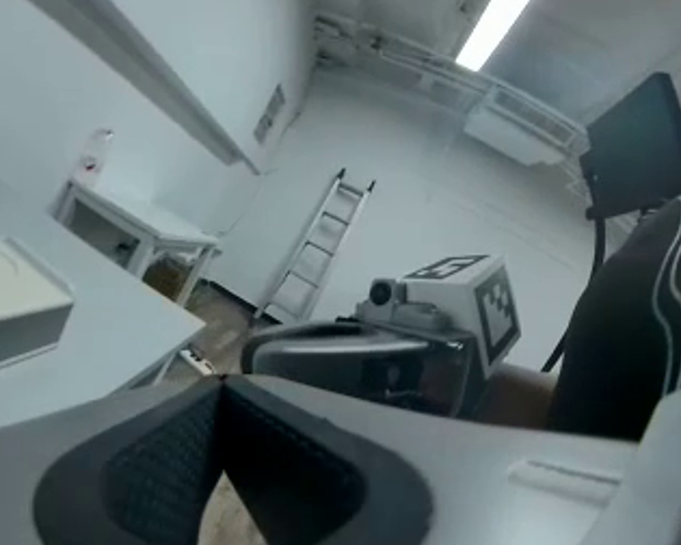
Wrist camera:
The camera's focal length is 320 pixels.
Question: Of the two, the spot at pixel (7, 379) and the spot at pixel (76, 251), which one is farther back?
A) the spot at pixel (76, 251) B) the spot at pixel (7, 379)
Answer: A)

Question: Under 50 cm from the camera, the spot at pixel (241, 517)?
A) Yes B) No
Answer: B)

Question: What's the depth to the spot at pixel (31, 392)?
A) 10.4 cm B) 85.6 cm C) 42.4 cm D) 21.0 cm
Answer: D)

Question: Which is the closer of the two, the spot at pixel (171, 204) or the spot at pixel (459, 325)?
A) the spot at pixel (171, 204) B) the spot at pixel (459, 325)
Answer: B)

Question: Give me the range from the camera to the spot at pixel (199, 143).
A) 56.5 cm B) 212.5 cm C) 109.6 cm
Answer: B)

